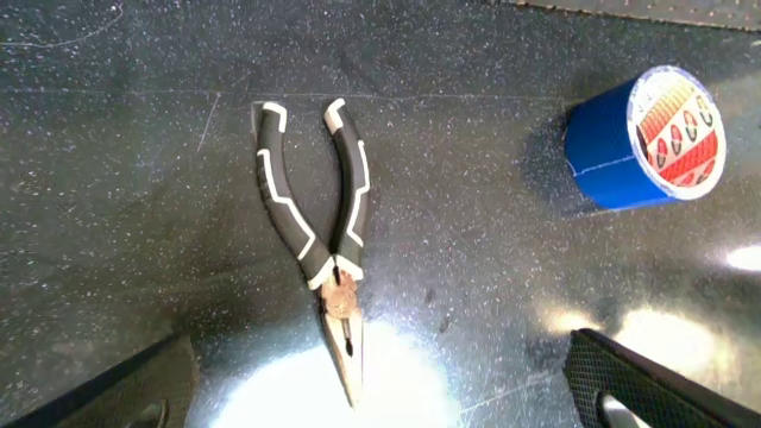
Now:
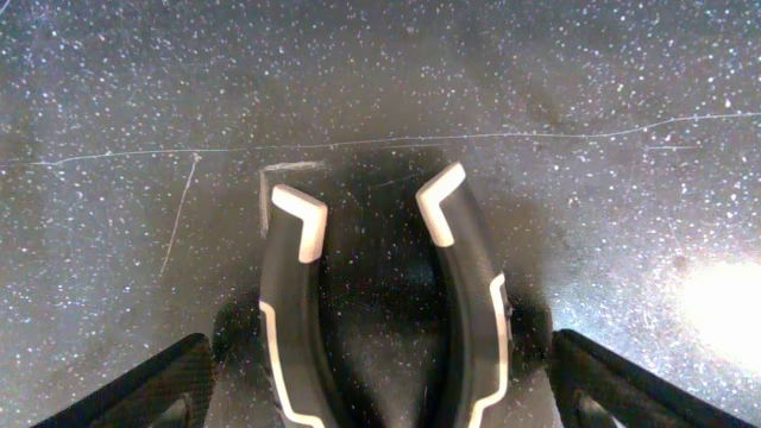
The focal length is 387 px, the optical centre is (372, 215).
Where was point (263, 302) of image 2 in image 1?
[261, 149]
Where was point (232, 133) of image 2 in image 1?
[237, 86]
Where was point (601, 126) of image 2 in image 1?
[396, 95]
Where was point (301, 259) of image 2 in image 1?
[279, 130]
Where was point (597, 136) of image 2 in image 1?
[395, 99]
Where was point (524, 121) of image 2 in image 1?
[366, 91]
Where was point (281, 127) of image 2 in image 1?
[260, 85]
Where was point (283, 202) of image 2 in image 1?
[271, 107]
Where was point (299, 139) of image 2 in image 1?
[269, 91]
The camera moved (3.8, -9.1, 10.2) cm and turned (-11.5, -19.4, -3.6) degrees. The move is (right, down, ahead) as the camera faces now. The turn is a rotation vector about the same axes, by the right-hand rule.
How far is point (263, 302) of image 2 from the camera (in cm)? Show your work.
In image 1: (261, 149)
Lens distortion: small
Without the rotation = (261, 149) rotated by (11.5, 19.4, 3.6) degrees = (400, 66)
Parallax in y = 66 − 302 = -236 px
Pixels from centre = 66 − 215 = -149 px
Depth = (focal length × move down − pixels from centre × move ahead) / parallax = (387 × (-9.1) − (-149) × 10.2) / (-236) = (-3521.7 − (-1519.8)) / (-236) = -2001.9 / (-236) = 8.5 cm
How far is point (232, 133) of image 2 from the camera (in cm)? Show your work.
In image 1: (237, 86)
Lens distortion: small
Without the rotation = (237, 86) rotated by (11.5, 19.4, 3.6) degrees = (379, -3)
Parallax in x = 379 − 232 = 147 px
Pixels from centre = 379 − 372 = 7 px
Depth = (focal length × move right − pixels from centre × move ahead) / parallax = (387 × 3.8 − 7 × 10.2) / 147 = (1470.6 − 71.4) / 147 = 1399.2 / 147 = 9.5 cm
